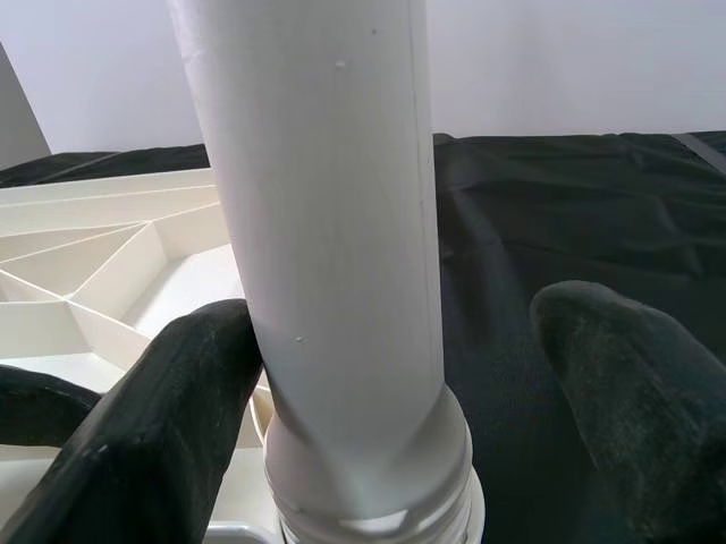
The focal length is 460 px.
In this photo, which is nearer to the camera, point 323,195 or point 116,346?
point 323,195

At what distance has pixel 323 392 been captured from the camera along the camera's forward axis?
0.251 ft

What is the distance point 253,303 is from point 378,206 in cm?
2.8

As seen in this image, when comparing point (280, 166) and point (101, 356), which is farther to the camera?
point (101, 356)

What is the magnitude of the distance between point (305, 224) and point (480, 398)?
158 millimetres

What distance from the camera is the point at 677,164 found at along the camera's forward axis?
42.5cm

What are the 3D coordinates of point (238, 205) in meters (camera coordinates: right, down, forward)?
(-0.018, -0.009, 0.067)

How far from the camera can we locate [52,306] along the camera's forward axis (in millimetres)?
237

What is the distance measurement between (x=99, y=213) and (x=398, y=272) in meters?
0.391

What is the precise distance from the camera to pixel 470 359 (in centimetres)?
22.0

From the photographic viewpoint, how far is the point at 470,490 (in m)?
0.097

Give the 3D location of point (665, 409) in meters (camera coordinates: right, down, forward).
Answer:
(0.041, 0.019, 0.061)

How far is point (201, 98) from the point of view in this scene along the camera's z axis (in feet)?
0.206

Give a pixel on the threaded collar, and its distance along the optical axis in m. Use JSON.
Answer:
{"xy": [374, 520], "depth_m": 0.080}

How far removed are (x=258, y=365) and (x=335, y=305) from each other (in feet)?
0.102

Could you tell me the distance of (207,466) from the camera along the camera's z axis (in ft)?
0.221

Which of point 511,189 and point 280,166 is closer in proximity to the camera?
point 280,166

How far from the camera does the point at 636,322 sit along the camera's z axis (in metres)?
0.071
